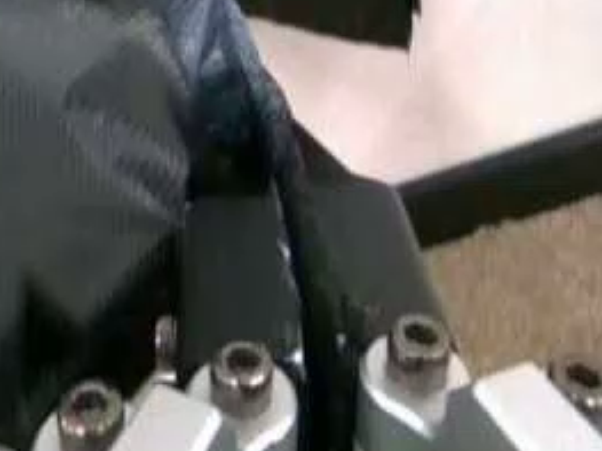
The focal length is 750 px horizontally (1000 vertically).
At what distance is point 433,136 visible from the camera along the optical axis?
0.524 meters

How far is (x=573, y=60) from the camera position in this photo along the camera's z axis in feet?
1.651

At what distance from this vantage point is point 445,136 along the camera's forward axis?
525 millimetres

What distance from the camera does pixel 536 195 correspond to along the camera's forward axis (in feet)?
1.834

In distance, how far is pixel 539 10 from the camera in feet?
1.560

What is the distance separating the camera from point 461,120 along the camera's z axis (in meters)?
0.518
